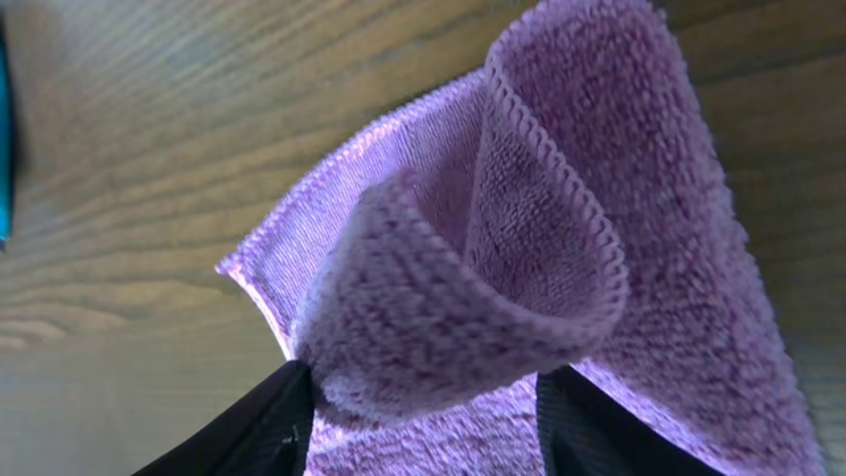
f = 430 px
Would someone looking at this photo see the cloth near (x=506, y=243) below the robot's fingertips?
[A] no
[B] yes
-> [A]
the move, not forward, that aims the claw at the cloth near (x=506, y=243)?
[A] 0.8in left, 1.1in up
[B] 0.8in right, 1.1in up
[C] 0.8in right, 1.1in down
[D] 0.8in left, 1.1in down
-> [B]
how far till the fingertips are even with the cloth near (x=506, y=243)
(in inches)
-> 0.7in
